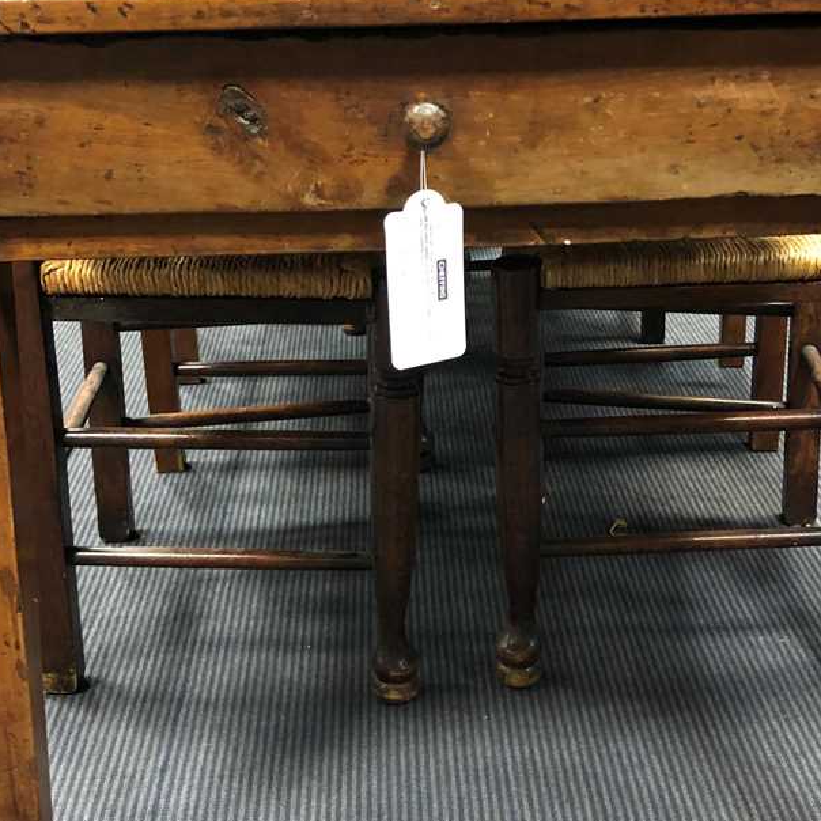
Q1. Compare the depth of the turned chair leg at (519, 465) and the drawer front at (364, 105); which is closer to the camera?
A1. It's the drawer front.

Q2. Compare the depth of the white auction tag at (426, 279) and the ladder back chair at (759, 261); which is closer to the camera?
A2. It's the white auction tag.

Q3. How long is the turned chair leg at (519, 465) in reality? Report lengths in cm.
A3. I make the turned chair leg at (519, 465) about 39.2 centimeters.

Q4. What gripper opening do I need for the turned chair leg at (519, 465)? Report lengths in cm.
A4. Around 3.7 centimeters across.

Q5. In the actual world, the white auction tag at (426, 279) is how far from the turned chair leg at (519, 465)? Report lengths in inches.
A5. Looks like 17.9 inches.

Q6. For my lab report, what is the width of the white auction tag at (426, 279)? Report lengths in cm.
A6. Around 5.1 centimeters, I'd say.

